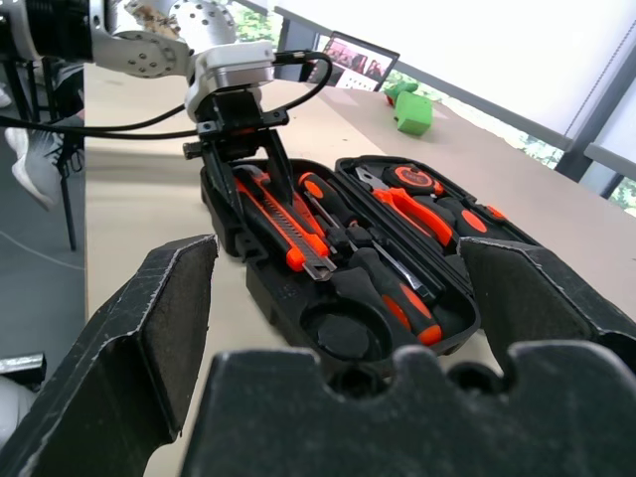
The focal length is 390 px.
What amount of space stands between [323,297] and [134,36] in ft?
0.822

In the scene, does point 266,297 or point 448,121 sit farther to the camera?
point 448,121

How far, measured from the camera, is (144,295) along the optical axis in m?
0.064

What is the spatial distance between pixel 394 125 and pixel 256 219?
51.4 cm

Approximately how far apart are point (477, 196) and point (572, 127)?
0.420 m

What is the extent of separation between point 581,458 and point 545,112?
3.105 feet

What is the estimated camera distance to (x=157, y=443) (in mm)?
67

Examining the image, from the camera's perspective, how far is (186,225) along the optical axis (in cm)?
31.5

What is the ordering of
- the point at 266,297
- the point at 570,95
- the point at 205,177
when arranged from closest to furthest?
the point at 266,297
the point at 205,177
the point at 570,95

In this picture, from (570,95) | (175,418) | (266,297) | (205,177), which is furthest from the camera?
(570,95)

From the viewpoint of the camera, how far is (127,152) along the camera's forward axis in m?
0.389

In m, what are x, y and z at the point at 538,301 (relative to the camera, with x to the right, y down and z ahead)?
(0.041, 0.012, 0.070)

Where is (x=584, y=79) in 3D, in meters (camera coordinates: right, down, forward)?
(0.535, -0.307, 0.762)

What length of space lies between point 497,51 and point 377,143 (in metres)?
0.484

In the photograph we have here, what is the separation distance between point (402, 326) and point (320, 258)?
7.1cm

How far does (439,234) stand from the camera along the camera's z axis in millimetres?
365

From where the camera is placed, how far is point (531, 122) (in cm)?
83.4

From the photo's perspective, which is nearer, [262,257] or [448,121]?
[262,257]

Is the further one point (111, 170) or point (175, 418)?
point (111, 170)

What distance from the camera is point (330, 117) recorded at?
0.668 meters

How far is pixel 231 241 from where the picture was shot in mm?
293

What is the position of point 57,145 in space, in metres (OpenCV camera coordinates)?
(-0.597, -0.212, 0.914)

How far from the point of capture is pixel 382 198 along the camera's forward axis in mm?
397
